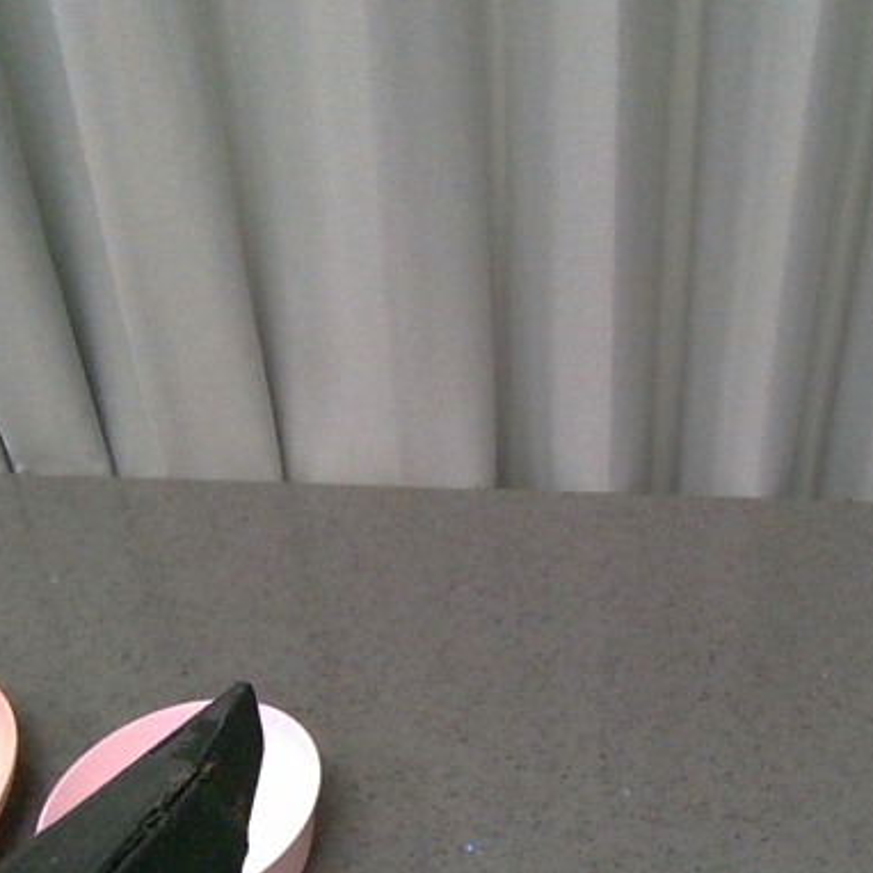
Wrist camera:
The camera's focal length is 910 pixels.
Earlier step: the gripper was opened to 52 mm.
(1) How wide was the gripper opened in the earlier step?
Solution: 52 mm
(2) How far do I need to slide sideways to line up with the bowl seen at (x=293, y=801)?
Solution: Should be 126 mm to the left.
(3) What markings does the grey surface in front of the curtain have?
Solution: Small dark specks
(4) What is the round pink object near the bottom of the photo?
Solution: It is a pink bowl.
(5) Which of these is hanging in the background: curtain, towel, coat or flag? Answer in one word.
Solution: Curtain
